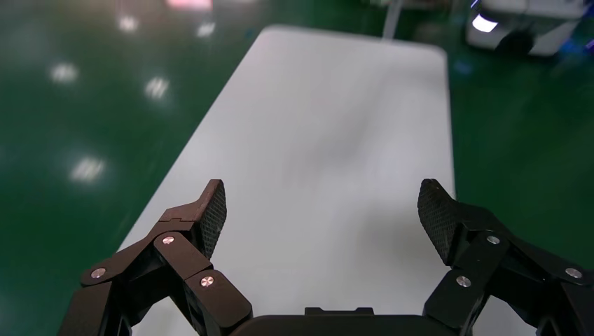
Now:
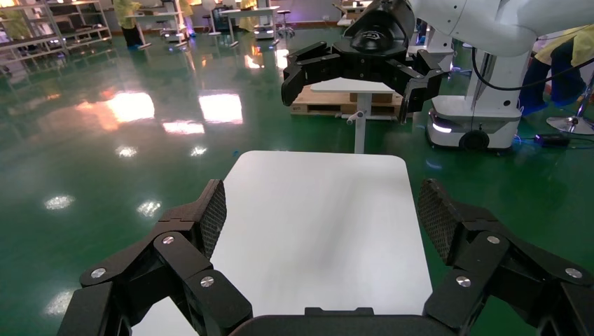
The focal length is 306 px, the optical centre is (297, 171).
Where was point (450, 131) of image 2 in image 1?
[492, 29]
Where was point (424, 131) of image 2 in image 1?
[461, 27]
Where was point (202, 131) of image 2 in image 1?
[210, 5]
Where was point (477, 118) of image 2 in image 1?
[530, 13]
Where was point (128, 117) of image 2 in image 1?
out of view
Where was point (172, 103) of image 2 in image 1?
out of view
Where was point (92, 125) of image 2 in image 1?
out of view
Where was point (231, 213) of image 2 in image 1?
[251, 99]
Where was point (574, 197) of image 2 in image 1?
out of view
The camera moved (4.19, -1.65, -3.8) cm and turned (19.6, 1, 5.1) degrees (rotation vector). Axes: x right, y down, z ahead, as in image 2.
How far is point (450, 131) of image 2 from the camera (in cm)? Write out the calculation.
Same point in image 1: (492, 29)
Lens distortion: small
Corrected for the turn = (492, 29) rotated by (-19.6, -1, -5.1) degrees = (459, 129)
Shift in x = 459 - 450 = 9 px, too small to triangulate
Estimated depth ~ 222.2 cm
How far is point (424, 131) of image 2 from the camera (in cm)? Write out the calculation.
Same point in image 1: (461, 27)
Lens distortion: small
Corrected for the turn = (461, 27) rotated by (-19.6, -1, -5.1) degrees = (431, 130)
Shift in x = 431 - 424 = 7 px, too small to triangulate
Estimated depth ~ 250.4 cm
